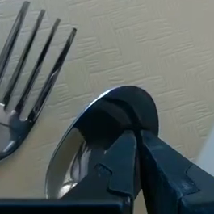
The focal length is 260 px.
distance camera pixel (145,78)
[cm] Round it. 13 cm, roughly.
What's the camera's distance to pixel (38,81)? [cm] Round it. Its depth is about 12 cm.
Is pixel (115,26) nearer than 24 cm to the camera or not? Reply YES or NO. YES.
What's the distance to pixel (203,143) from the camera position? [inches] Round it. I'd say 5 in.
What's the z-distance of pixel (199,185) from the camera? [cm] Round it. I'd say 6 cm.
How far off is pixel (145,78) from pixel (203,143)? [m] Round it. I'd say 0.04 m.
